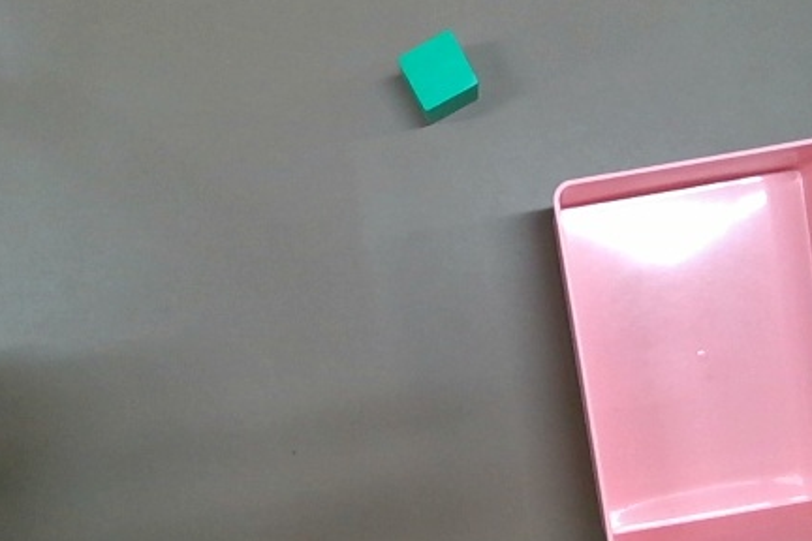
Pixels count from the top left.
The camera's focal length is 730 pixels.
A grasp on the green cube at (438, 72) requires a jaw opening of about forty-nine millimetres.
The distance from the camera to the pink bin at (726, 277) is six hundred forty-one millimetres.
